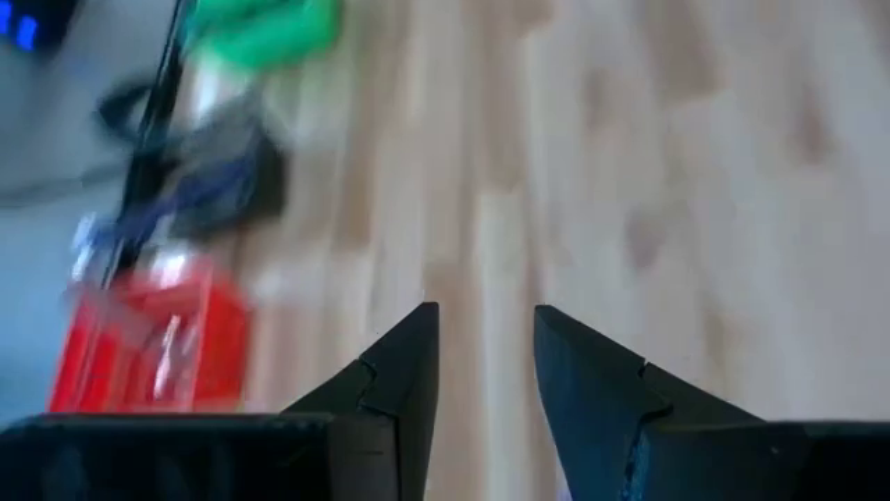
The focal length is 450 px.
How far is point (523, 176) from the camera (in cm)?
33.3
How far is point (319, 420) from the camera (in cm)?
3.6
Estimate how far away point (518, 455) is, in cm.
27.1
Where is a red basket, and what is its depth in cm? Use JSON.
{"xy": [156, 348], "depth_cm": 36.3}
